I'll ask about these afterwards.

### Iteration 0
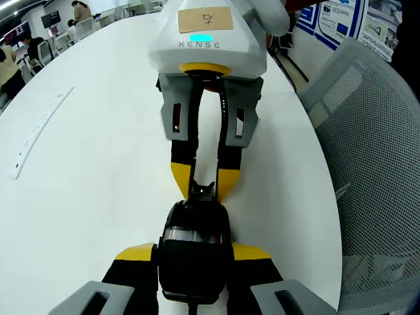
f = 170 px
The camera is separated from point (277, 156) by 230 mm.

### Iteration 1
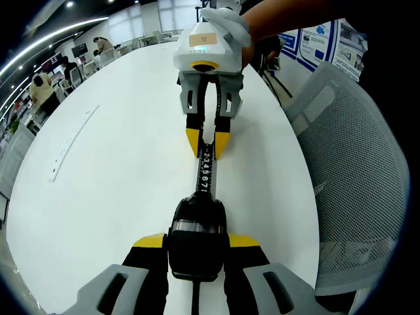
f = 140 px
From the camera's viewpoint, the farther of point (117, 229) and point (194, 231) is point (117, 229).

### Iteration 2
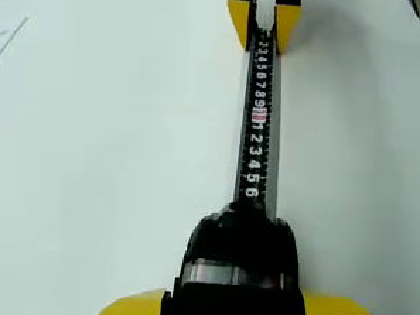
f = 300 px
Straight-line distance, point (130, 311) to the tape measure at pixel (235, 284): 38 mm.

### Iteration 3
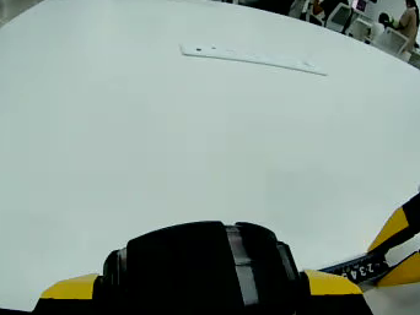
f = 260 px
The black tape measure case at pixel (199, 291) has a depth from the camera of 76 mm.
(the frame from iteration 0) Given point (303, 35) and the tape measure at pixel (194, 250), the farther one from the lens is point (303, 35).
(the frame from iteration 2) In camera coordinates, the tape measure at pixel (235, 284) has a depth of 89 mm.
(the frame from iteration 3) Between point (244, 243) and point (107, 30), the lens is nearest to point (244, 243).
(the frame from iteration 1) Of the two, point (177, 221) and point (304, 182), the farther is point (304, 182).
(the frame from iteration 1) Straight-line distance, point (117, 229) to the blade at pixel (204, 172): 163 mm.
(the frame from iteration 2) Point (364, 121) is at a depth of 214 mm.
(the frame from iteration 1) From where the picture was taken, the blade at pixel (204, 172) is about 205 mm away.
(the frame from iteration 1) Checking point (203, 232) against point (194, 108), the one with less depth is point (203, 232).
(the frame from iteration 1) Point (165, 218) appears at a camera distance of 179 mm.
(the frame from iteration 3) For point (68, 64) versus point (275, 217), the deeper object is point (68, 64).
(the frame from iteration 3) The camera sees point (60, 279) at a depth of 134 mm.
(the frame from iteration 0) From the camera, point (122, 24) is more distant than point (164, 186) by 675 mm.
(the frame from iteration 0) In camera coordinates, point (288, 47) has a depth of 2046 mm.
